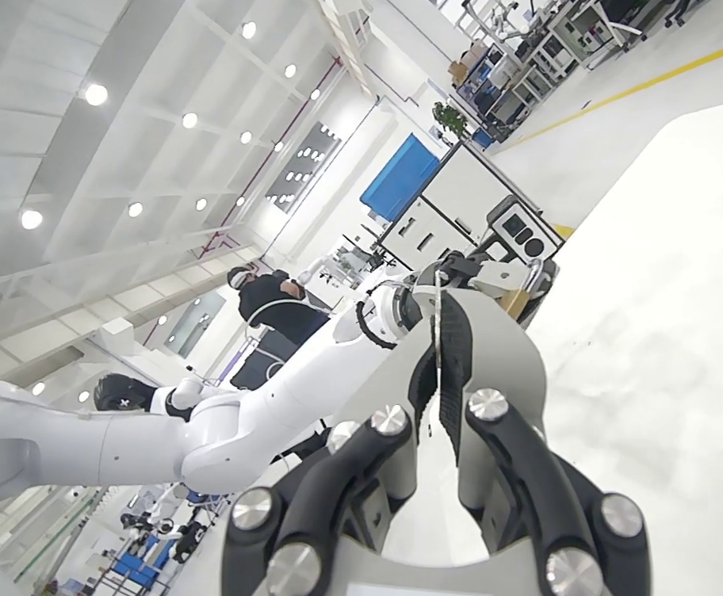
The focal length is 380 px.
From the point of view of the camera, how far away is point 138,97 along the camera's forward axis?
3846mm

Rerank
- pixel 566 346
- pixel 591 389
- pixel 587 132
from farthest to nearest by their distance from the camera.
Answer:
pixel 587 132, pixel 566 346, pixel 591 389

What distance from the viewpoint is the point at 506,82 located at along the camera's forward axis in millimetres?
5032

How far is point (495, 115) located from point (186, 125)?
3981 millimetres

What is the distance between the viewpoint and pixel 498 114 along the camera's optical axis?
5.219 m

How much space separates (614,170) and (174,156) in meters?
4.704

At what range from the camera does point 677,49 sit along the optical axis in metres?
2.529

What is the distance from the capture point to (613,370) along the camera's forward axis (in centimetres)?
31.0

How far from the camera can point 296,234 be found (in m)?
5.977

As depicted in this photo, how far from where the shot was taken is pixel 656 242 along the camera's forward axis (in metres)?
0.361

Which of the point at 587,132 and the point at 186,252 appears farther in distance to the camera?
the point at 186,252

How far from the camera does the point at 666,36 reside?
114.32 inches

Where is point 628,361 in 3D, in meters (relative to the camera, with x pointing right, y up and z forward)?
(0.238, -0.055, 0.300)

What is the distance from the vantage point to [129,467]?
48.3cm

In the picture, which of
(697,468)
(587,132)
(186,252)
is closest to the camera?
(697,468)

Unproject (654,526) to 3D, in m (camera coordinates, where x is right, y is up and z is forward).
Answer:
(0.182, -0.143, 0.198)

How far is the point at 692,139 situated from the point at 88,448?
834 mm

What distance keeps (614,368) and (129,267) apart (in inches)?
236.88

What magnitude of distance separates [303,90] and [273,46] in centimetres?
102.1

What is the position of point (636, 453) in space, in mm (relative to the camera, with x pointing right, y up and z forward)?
(201, -114, 241)

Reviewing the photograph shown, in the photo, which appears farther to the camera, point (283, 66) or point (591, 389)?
point (283, 66)

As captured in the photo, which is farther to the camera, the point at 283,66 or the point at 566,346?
the point at 283,66

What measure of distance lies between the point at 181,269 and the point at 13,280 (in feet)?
7.750
